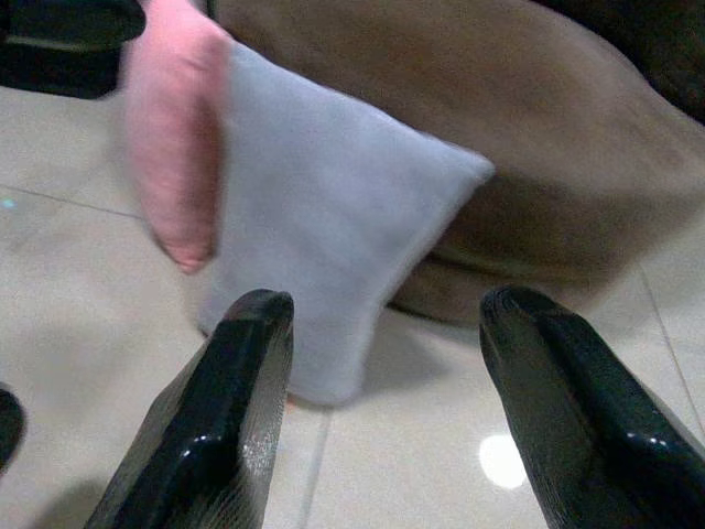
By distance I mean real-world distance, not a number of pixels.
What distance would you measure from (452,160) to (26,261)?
2.319ft

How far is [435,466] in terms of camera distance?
0.60m

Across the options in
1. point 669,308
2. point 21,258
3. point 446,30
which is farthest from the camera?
point 669,308

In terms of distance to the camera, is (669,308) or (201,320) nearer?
(201,320)

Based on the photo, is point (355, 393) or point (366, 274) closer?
point (366, 274)

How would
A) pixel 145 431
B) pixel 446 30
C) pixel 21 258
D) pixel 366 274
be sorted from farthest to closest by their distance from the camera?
1. pixel 21 258
2. pixel 446 30
3. pixel 366 274
4. pixel 145 431

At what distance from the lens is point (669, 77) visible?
1.873ft

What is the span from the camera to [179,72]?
21.48 inches

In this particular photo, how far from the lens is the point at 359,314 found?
492 millimetres

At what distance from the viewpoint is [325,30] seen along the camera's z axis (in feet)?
1.69

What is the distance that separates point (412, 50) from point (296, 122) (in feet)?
0.58

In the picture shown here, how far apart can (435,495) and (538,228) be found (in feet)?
1.19

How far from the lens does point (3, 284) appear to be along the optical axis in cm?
68.7

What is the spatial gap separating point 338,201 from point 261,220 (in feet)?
0.30

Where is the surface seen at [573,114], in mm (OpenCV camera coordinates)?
(237, -159, 472)

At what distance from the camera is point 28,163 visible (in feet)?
2.83

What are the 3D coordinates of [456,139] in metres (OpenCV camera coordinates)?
(0.108, -0.127, 0.458)

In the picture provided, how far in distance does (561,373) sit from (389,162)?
0.35 meters

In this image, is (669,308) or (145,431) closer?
(145,431)

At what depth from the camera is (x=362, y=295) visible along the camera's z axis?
46.9 centimetres

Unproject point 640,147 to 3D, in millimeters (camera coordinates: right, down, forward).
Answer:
(311, -125, 475)

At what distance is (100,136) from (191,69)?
52.4cm

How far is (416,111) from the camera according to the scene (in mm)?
466
